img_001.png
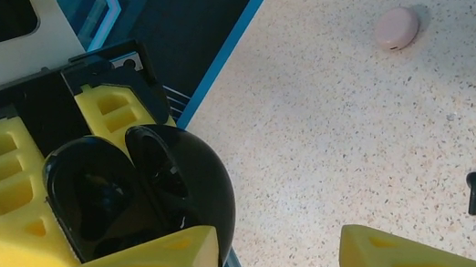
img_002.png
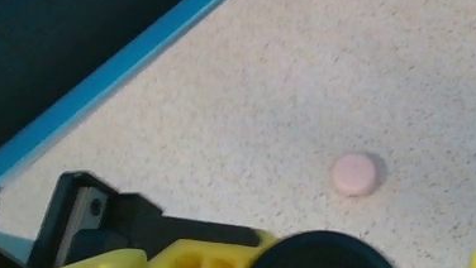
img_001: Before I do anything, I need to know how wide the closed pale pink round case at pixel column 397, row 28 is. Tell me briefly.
Something like 4.5 centimetres.
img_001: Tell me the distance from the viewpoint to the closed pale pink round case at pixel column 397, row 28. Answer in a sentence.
The depth is 37.4 centimetres.
